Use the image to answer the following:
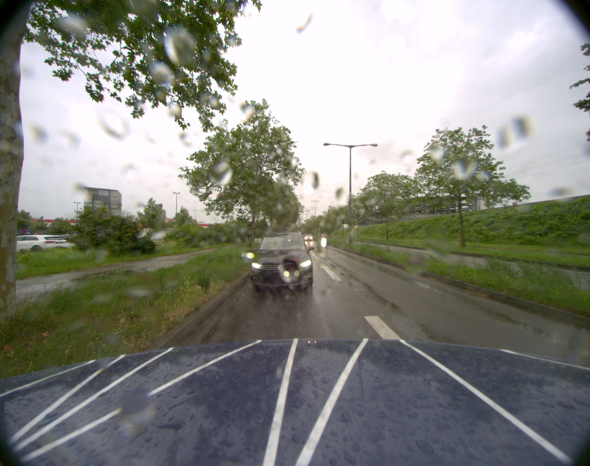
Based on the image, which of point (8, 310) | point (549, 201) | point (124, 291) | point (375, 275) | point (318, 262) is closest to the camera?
point (8, 310)

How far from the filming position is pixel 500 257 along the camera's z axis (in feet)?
41.6

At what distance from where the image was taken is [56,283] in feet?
16.9

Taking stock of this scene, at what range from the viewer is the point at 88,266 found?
10.3 metres

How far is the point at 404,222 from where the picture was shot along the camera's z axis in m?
61.0

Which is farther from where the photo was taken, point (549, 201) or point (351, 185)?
point (549, 201)

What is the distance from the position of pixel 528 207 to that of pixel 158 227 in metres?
49.7

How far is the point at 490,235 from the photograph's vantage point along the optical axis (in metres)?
27.4

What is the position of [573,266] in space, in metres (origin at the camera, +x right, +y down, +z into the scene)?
(12.55, 1.41, 9.36)

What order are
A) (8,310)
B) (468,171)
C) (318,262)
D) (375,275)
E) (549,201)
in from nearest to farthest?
(8,310)
(375,275)
(318,262)
(468,171)
(549,201)

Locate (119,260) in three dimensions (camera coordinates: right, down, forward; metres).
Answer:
(-10.01, 1.42, 11.72)

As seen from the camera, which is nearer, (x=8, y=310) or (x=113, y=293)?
(x=8, y=310)

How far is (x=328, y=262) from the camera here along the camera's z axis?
11906 mm

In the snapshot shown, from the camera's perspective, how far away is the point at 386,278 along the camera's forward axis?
24.1 feet

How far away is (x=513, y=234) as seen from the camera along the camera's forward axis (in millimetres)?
24614

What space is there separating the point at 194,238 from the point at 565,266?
1035 inches

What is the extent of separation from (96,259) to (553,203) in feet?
151

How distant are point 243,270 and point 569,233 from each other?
3137 centimetres

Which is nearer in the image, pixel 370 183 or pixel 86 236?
pixel 86 236

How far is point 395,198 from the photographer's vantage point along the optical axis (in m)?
30.0

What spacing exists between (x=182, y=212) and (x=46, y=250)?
69.6ft

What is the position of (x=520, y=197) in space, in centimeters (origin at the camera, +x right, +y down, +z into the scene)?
(1662, -281, 1538)

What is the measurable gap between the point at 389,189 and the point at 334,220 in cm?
4450
